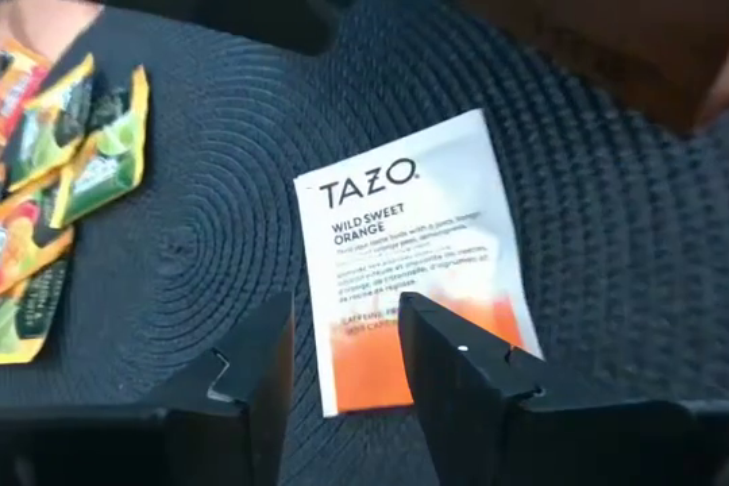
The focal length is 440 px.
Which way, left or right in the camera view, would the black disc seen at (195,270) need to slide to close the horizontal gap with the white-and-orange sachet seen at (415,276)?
right

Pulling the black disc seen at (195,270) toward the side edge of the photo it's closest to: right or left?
left

